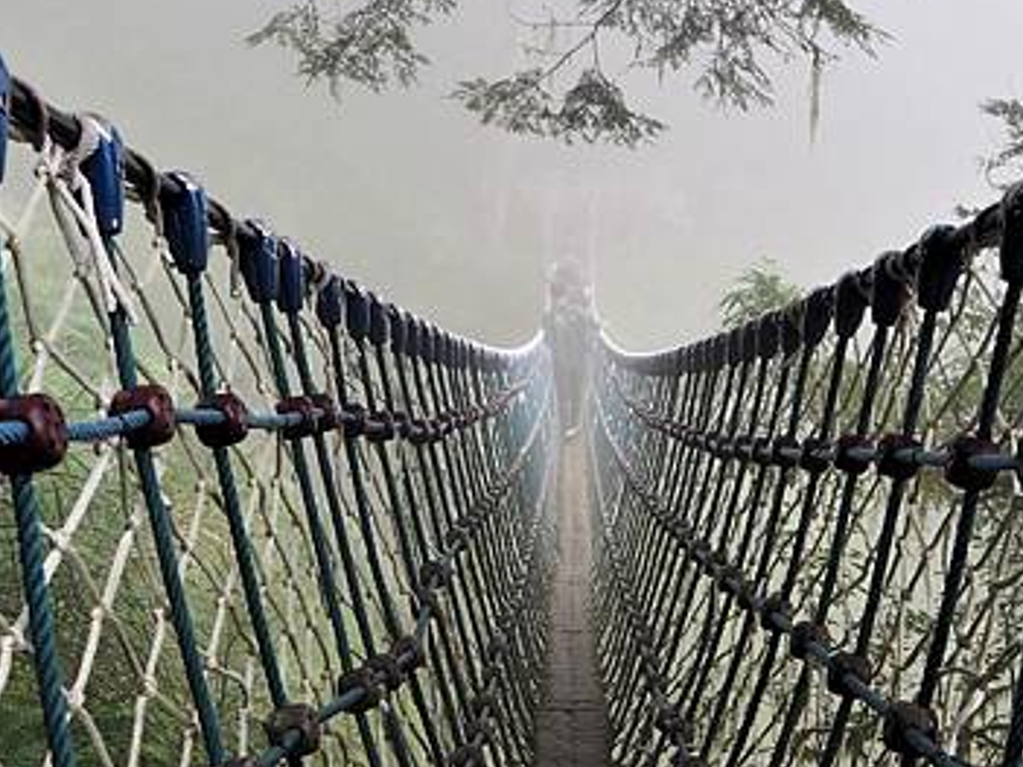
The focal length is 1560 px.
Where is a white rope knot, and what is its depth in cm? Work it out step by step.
Location: (85, 214)
Edges: (77, 115), (112, 313)
Size in pixels = √((112 - 77)² + (313 - 115)²) = 201 px
Physical size ≈ 19.0 cm
Depth = focal length × physical size / size in pixels = 1560 × 19.0 / 201 = 147.5 cm
